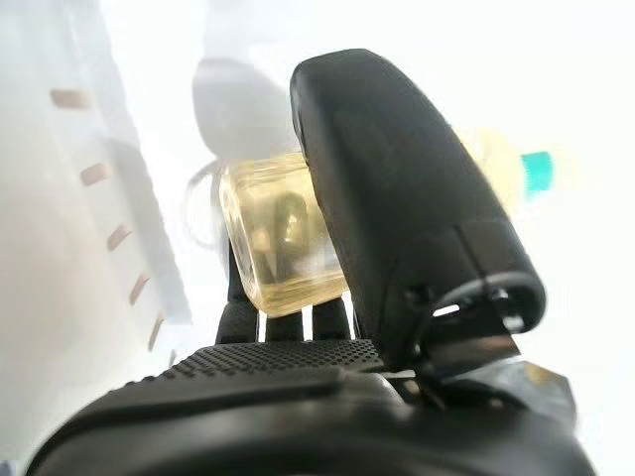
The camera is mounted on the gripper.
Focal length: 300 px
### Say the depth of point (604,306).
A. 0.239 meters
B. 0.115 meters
A

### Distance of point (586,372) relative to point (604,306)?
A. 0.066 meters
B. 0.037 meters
A

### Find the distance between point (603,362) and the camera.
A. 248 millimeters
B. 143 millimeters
A

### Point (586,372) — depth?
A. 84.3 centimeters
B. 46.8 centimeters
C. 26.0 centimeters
C

